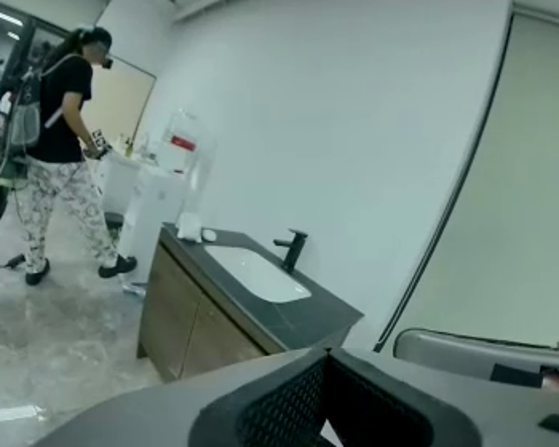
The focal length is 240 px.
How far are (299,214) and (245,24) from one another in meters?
1.901

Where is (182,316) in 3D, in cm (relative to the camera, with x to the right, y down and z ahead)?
(-36.0, 33.5, 84.0)

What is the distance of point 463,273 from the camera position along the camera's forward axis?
2.682ft

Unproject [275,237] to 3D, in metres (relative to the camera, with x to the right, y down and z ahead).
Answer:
(-0.021, 0.069, 1.235)

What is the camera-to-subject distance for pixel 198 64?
218.2 centimetres

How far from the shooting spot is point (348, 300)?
954 mm

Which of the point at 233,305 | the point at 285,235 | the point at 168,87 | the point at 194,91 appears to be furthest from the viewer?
the point at 168,87

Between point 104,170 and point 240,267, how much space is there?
1775mm

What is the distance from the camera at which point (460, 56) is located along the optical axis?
77.7 cm

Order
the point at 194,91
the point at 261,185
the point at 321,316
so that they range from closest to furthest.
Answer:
the point at 321,316
the point at 261,185
the point at 194,91

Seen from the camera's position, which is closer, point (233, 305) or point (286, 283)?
point (233, 305)

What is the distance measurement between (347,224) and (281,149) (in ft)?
1.893

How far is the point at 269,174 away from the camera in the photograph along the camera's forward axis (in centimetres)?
132.7

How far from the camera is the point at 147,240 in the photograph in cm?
164.9

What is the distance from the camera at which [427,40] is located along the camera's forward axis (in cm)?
87.6

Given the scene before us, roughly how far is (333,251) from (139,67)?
3565 mm

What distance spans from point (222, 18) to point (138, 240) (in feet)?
7.743

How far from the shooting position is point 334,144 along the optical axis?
3.616 ft

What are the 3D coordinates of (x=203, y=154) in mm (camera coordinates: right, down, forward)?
(-570, -514, 1773)

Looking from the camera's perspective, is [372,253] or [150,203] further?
[150,203]

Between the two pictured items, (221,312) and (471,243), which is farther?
(471,243)

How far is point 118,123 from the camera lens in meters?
2.800

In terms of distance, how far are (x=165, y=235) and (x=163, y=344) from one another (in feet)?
1.486
